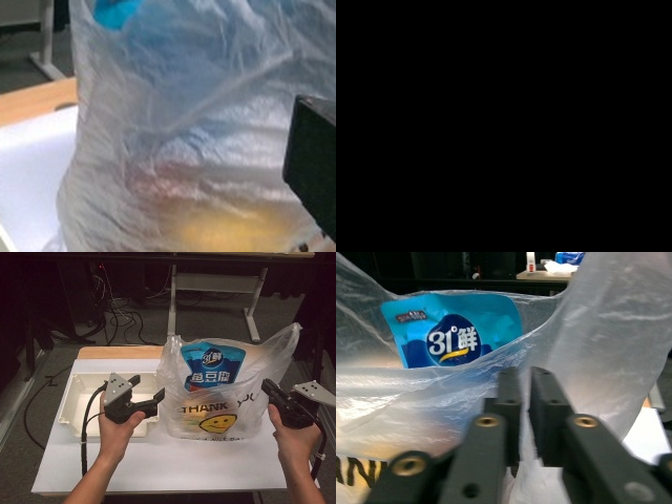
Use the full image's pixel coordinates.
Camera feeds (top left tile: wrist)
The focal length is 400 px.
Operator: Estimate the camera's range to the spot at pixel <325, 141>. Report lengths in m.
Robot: 0.093 m
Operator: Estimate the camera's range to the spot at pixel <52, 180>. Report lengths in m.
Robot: 0.410 m
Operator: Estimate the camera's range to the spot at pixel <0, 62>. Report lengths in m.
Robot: 1.875 m
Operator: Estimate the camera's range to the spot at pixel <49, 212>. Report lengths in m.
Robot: 0.376 m
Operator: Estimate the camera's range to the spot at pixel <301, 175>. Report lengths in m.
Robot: 0.103 m
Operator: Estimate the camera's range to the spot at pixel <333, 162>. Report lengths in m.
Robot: 0.091 m
